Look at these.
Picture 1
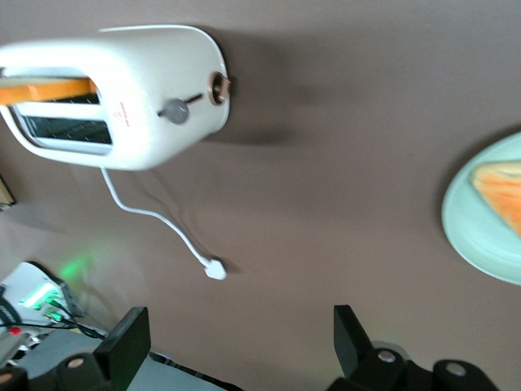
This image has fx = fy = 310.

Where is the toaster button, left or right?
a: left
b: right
a
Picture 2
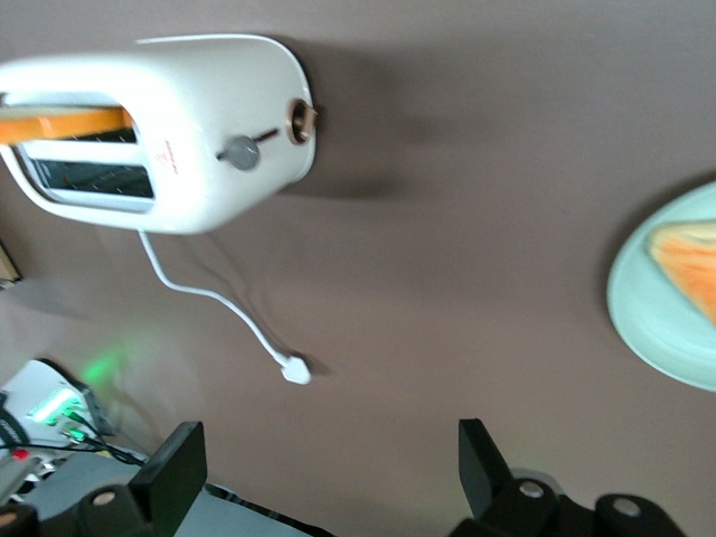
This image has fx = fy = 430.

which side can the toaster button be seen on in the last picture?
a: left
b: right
a
